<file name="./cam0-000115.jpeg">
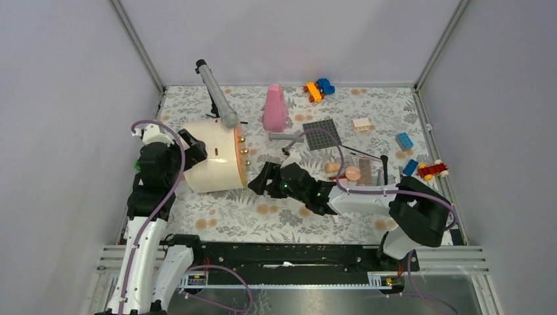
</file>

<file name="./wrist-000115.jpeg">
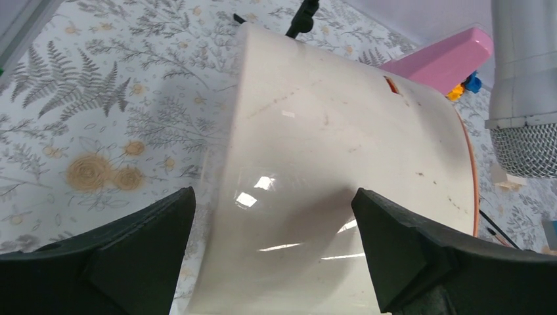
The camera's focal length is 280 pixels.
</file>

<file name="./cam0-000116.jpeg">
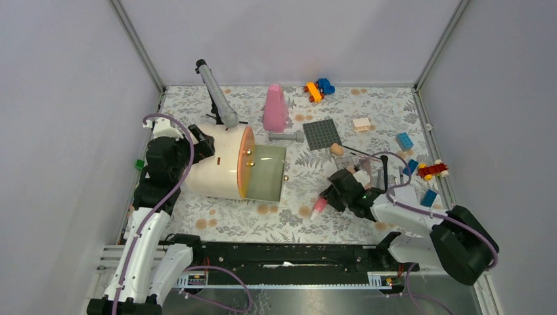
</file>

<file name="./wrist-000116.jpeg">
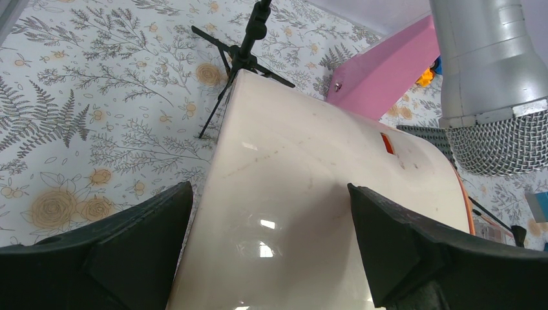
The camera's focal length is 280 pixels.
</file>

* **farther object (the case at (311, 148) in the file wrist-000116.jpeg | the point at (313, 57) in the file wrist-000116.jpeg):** The point at (313, 57) in the file wrist-000116.jpeg
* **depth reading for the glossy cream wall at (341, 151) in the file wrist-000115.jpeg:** 15.6 cm
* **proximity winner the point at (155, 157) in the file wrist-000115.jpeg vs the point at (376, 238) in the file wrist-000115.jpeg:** The point at (376, 238) in the file wrist-000115.jpeg
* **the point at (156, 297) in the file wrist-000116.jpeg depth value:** 10.3 cm
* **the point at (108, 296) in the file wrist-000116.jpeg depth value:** 7.2 cm
